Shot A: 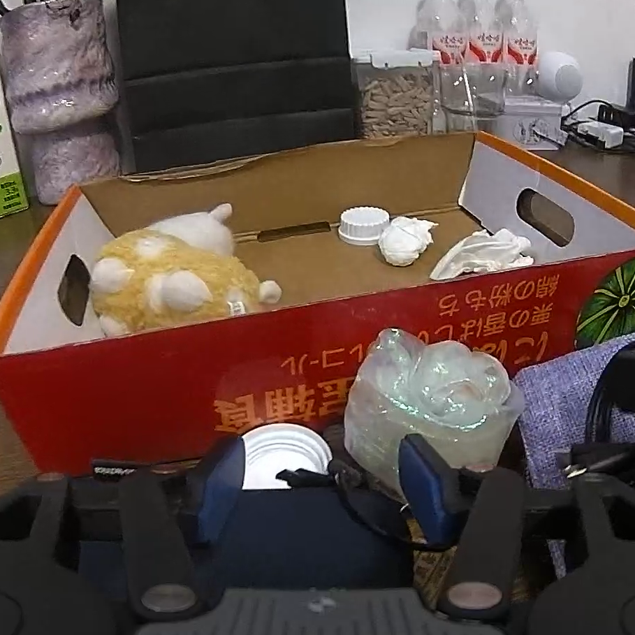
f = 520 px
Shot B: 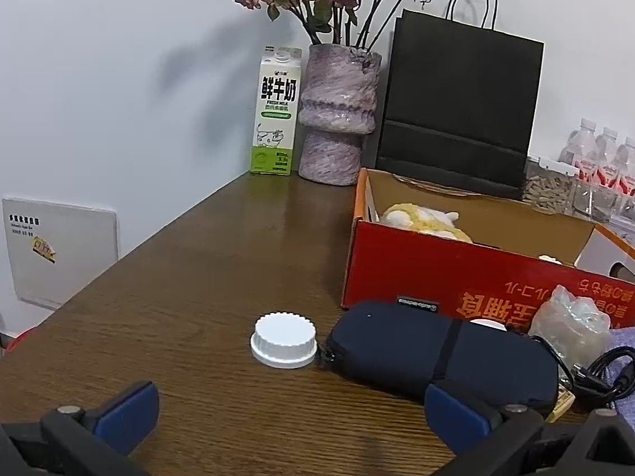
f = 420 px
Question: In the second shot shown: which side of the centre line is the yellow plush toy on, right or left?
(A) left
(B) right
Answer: (B) right

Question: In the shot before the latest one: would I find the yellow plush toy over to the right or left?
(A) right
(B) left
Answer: (B) left

